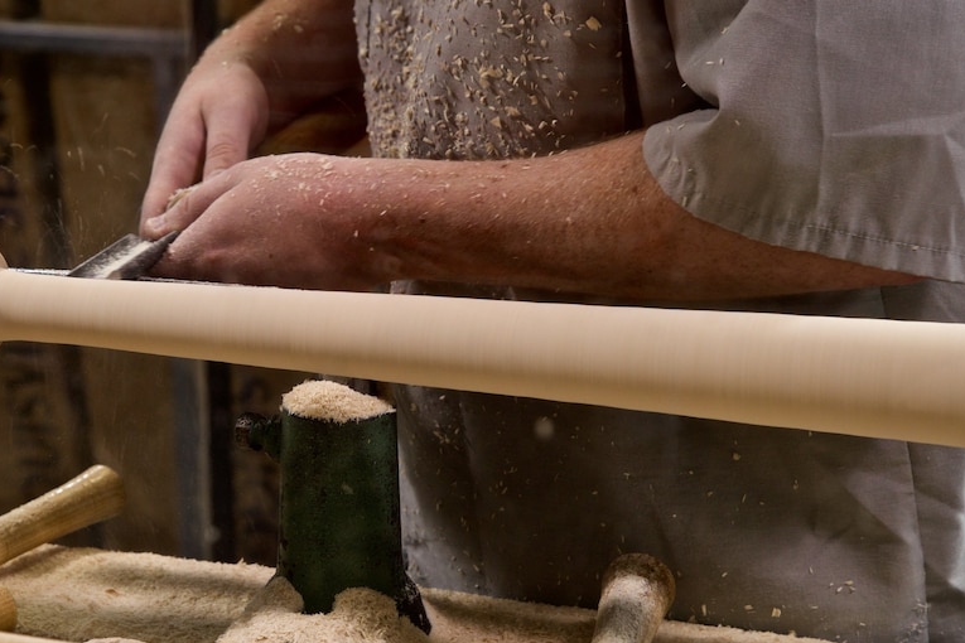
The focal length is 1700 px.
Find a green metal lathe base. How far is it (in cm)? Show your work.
Pixel: (337, 507)
Endpoints: (298, 416), (424, 631)
Size in pixels = sqrt((424 - 298)^2 + (631 - 416)^2) = 249 px
Actual size: about 11.2 cm
Distance from the camera = focal length * actual size / size in pixels = 1700 * 11.2 / 249 = 76.5 cm
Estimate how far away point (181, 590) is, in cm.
85.0
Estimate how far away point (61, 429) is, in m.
0.998
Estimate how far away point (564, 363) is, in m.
0.632
